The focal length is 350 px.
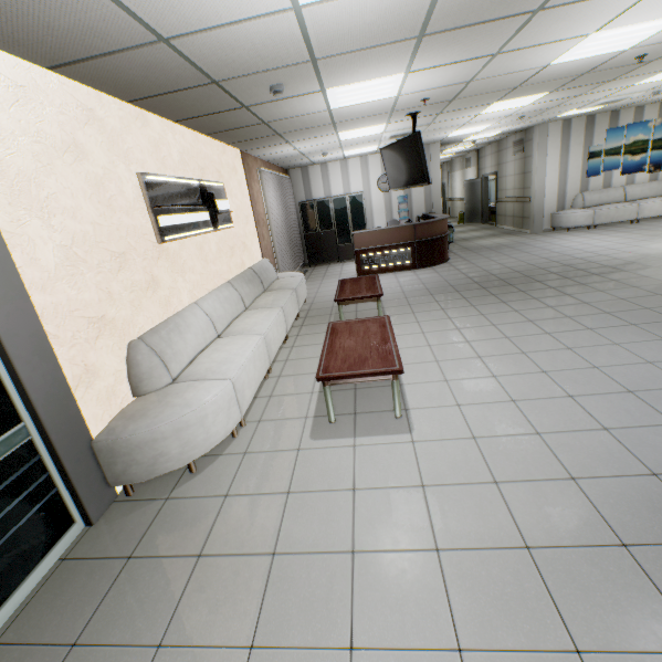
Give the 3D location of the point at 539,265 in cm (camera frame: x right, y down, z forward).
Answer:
(465, -145, 802)

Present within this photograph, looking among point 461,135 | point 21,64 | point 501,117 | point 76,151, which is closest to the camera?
point 21,64

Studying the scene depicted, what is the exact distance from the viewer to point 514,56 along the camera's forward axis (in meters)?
4.31

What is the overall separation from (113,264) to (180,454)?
1826 millimetres

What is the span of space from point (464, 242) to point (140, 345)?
11905 mm

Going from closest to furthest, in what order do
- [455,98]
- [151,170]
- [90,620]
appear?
1. [90,620]
2. [151,170]
3. [455,98]

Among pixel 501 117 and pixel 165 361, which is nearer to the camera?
pixel 165 361

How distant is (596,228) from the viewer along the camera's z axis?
1142 centimetres

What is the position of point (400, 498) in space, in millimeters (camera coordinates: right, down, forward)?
(485, 1178, 2482)

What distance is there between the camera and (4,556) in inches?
82.2

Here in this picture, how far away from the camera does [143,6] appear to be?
7.04 ft

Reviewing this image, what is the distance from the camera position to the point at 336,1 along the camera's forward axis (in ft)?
8.10

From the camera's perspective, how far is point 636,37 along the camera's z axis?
435 centimetres

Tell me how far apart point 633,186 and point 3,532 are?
15.9m

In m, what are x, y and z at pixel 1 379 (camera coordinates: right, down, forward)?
(-2.08, 0.31, 2.18)

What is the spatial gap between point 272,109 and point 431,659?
5.61 meters

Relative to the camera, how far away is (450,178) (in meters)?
22.1

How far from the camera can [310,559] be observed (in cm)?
214

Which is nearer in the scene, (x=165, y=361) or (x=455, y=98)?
(x=165, y=361)

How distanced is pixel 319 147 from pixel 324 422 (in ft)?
24.0

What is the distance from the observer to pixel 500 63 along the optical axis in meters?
4.46

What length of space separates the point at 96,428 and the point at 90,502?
54cm

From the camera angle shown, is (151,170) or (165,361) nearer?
(165,361)
